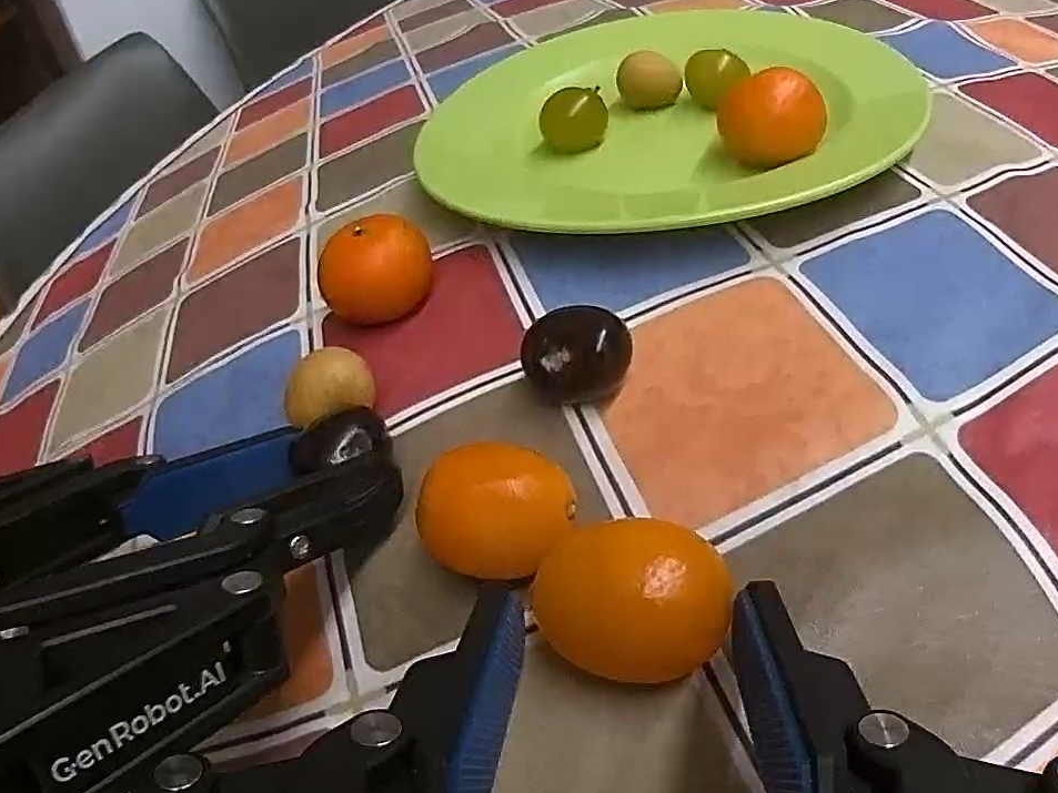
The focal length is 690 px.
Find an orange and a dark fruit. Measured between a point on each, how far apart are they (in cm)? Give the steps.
Orange: pixel (632, 600), depth: about 11.7 cm
Dark fruit: pixel (576, 349), depth: about 16.9 cm
Gap across the image: about 5.0 cm
Depth gap = 16.9 - 11.7 = 5.2 cm
Total distance = sqrt(gap across the image^2 + depth gap^2) = sqrt(5.0^2 + 5.2^2) = 7.2 cm
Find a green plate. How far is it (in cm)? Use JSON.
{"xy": [663, 170], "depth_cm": 24.9}
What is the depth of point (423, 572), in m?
0.16
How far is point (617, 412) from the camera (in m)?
0.18
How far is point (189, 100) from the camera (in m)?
0.70
